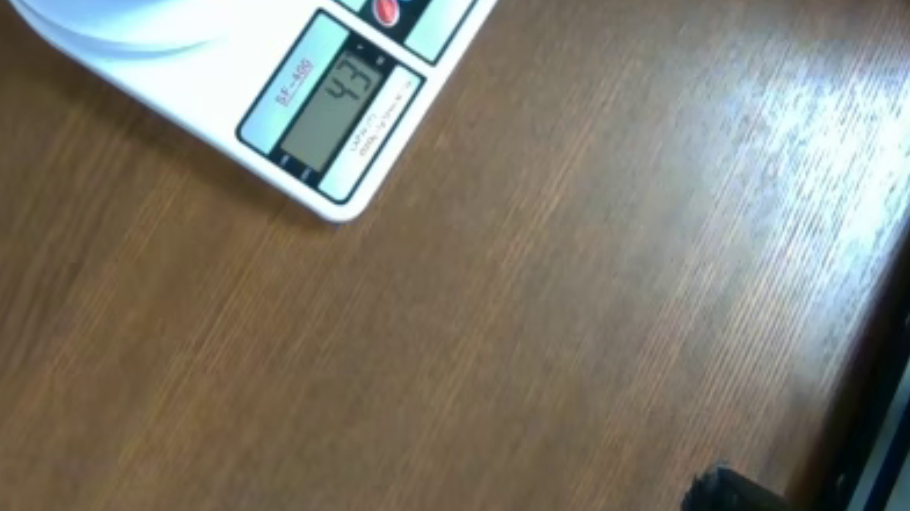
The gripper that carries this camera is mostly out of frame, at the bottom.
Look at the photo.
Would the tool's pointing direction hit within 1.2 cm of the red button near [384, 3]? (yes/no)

no

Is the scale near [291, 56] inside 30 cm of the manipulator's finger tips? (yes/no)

yes

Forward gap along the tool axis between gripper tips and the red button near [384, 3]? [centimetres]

26.9 cm or so.

